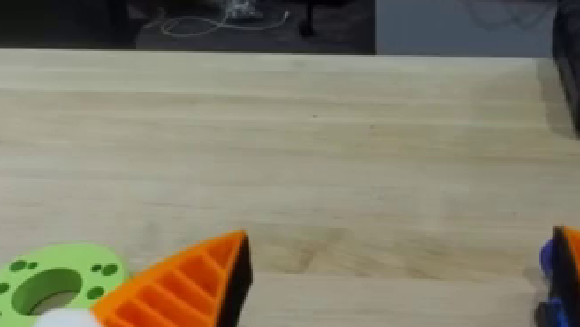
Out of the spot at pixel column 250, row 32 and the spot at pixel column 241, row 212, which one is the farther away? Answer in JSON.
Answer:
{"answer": "spot at pixel column 250, row 32"}
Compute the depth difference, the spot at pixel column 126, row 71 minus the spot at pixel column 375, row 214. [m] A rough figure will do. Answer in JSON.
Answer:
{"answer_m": 0.23}
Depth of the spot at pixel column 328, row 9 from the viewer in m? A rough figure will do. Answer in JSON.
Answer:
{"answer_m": 3.08}
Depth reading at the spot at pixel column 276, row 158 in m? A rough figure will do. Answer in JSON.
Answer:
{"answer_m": 0.52}
